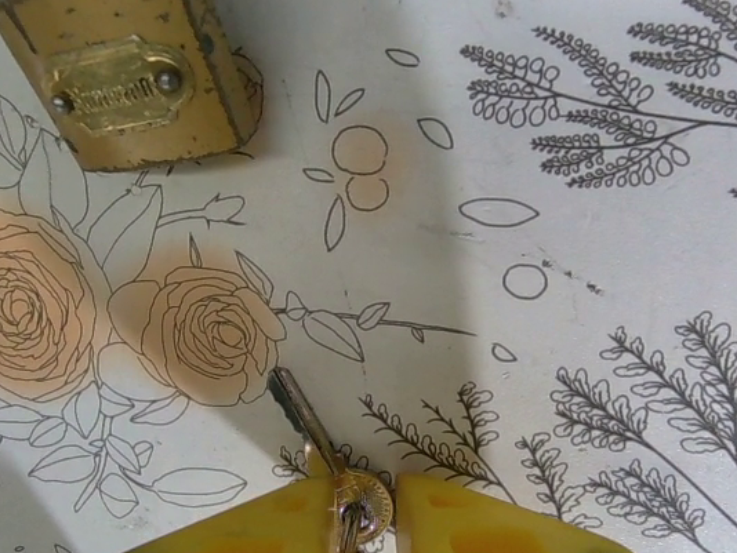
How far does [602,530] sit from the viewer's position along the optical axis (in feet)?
0.277

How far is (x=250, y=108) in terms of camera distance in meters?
0.083

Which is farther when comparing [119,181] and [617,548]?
[119,181]

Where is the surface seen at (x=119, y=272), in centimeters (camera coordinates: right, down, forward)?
(-4.6, -0.1, 9.8)

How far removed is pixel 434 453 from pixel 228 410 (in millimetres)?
38

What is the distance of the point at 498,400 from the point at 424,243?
2.8 cm

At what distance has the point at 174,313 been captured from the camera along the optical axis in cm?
9.6

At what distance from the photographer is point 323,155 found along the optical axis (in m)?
0.086

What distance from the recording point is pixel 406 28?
3.16 inches

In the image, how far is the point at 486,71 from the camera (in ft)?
0.258

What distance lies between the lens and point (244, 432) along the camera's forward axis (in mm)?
96

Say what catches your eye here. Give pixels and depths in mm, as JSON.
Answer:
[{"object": "small key", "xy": [301, 414], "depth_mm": 93}, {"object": "padlock", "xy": [122, 77], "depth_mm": 73}]

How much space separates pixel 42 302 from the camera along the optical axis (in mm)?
103

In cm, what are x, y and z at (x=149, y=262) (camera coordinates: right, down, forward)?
(-3.9, -0.2, 9.6)

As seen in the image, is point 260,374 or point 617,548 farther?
point 260,374

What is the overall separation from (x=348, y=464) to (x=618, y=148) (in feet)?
0.216

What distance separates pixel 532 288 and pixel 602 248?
0.011 metres
